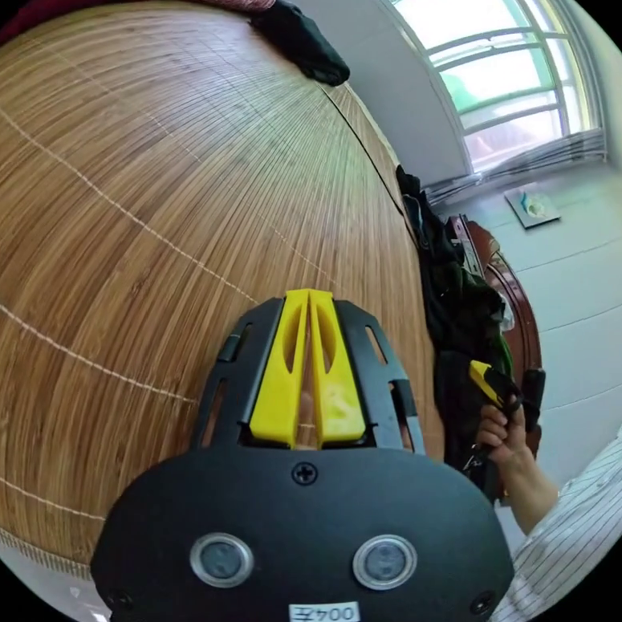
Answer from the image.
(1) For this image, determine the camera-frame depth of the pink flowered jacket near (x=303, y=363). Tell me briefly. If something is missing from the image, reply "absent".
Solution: absent
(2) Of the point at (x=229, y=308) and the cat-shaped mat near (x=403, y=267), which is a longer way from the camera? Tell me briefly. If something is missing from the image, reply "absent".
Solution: absent
